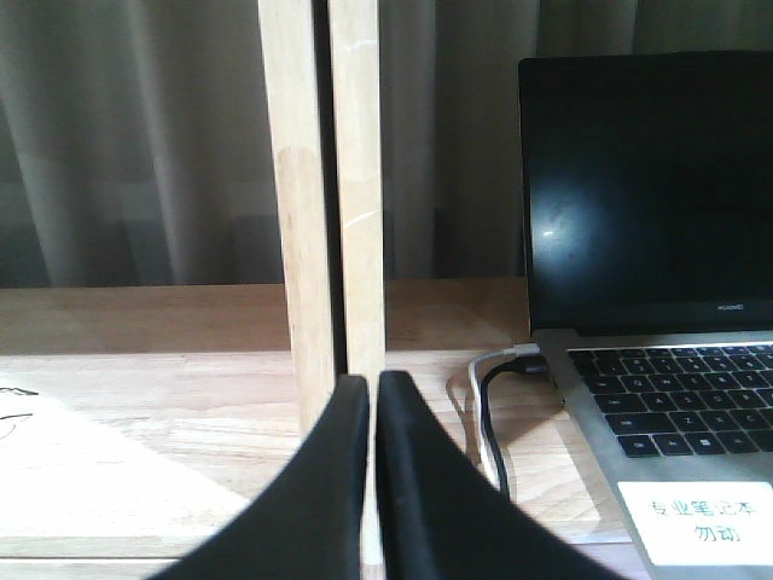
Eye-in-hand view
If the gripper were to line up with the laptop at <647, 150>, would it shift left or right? From what I can see, right.
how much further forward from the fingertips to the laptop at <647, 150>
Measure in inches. 14.3 inches forward.
